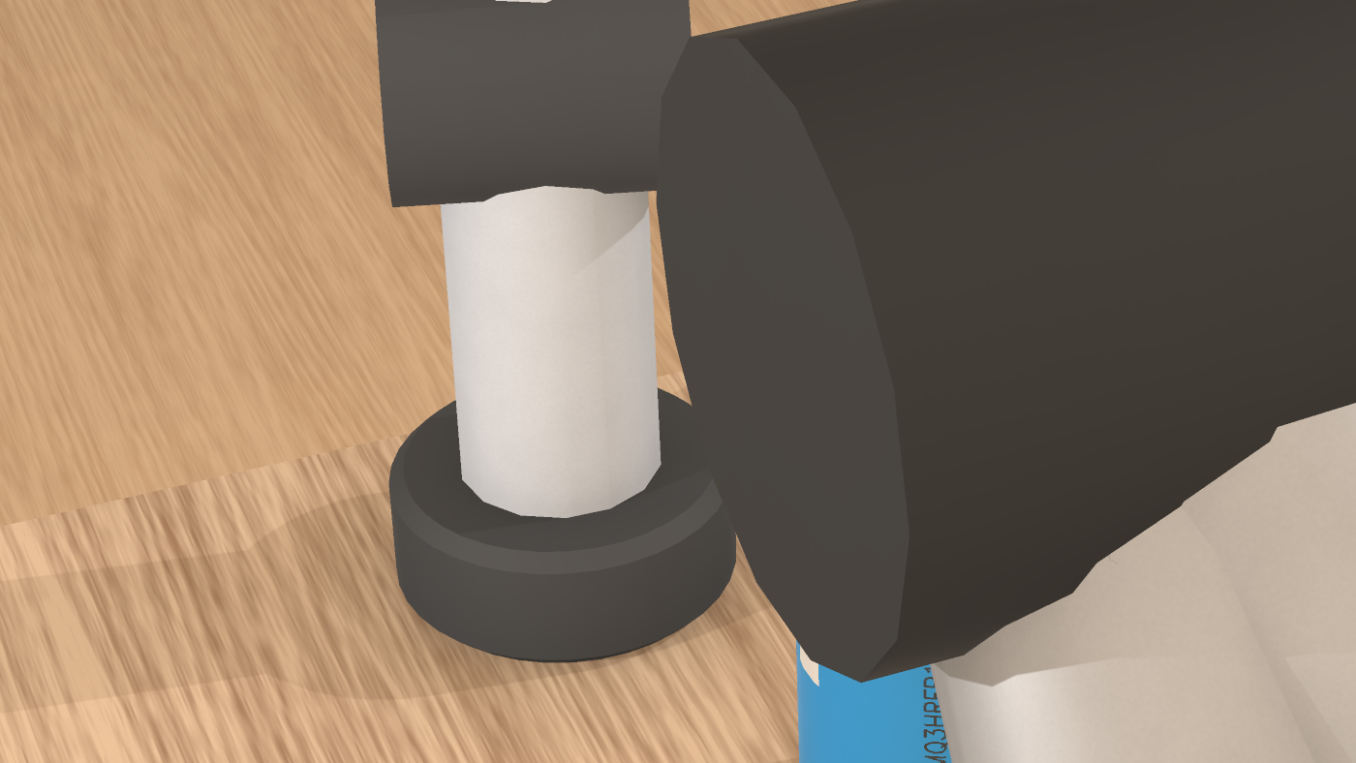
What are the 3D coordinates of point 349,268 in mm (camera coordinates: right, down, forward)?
(-197, -68, 2500)

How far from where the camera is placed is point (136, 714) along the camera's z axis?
41.37 inches

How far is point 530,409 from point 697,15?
68.00 inches

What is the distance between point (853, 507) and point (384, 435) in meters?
1.731

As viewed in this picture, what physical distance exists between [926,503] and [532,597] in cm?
44.5

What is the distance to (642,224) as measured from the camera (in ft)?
3.371

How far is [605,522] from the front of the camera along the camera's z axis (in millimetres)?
1052

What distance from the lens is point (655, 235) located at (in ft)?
8.264

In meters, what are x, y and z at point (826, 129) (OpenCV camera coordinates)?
(0.022, -0.037, 0.612)

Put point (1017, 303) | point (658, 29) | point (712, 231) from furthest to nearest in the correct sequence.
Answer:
point (658, 29), point (712, 231), point (1017, 303)

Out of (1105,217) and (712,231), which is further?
(712,231)

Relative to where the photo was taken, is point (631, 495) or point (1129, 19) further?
point (631, 495)

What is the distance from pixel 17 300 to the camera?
2.484 metres

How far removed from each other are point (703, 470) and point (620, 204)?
0.291ft

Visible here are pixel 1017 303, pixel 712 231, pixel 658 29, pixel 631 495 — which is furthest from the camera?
pixel 631 495

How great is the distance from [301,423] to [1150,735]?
1.755 meters

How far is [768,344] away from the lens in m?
0.652

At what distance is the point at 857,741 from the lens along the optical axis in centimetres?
95.6

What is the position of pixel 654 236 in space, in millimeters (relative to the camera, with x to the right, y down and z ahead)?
(-14, -87, 2518)

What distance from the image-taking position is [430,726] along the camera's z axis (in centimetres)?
104.2

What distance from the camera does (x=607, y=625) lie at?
1.052 m

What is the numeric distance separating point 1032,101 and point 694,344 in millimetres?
93
